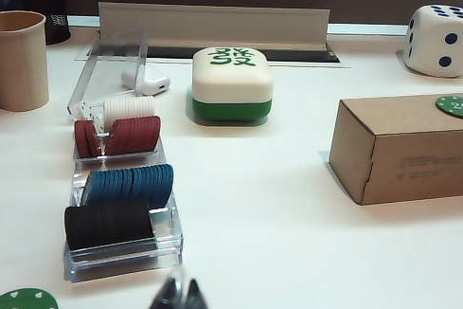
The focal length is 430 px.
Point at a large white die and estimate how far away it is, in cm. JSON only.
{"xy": [443, 38], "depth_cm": 57.4}
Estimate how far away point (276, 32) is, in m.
0.700
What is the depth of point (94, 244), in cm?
27.2
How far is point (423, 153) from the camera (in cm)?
34.2
